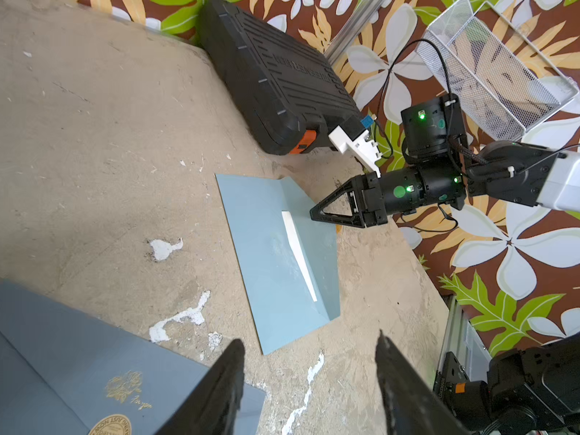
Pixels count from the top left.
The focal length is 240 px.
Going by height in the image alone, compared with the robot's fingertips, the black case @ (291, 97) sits higher.
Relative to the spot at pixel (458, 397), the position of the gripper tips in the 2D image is higher.
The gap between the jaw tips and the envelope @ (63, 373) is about 19.0 centimeters.
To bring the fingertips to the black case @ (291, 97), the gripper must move 3.8 centimeters to the left, 6.6 centimeters up and 39.5 centimeters forward.
